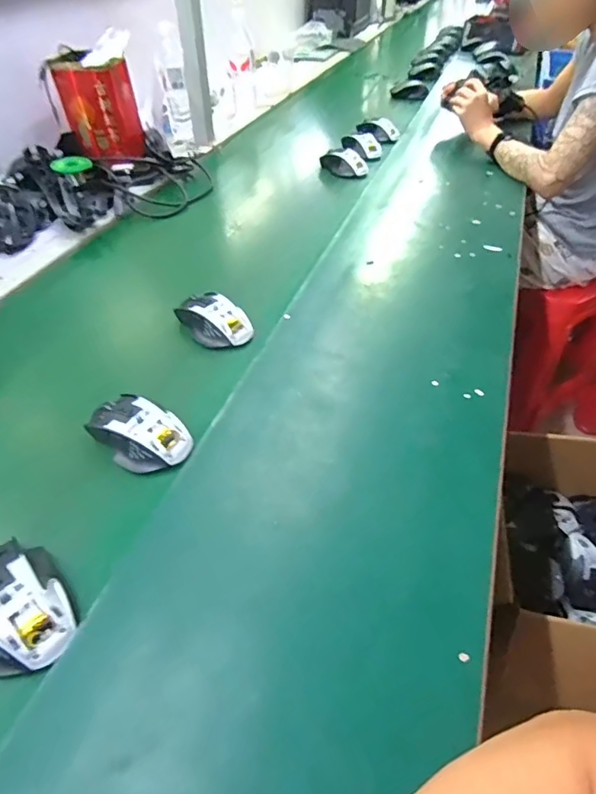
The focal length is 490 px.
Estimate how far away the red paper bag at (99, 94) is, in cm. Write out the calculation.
Opposite edges: (109, 28), (131, 159)
Physical span ~ 26.9 cm
Span in pixels = sqrt((131 - 109)**2 + (159 - 28)**2) = 133 px
Depth = focal length * physical span / span in pixels = 490 * 26.9 / 133 = 99.1 cm
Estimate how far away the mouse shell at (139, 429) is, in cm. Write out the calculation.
Opposite edges: (113, 400), (174, 467)
Physical span ~ 9.3 cm
Span in pixels = sqrt((174 - 113)**2 + (467 - 400)**2) = 91 px
Depth = focal length * physical span / span in pixels = 490 * 9.3 / 91 = 50.1 cm
